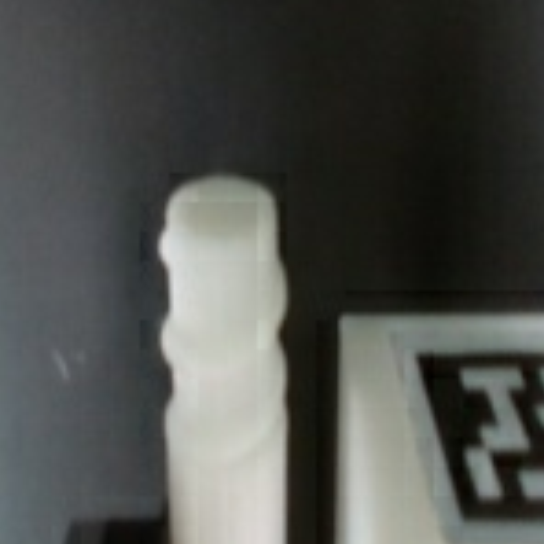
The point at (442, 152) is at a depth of 78 millimetres.
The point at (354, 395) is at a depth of 71 millimetres.
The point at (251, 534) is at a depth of 68 millimetres.
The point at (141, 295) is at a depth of 83 millimetres.
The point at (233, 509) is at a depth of 66 millimetres.
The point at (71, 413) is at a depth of 88 millimetres.
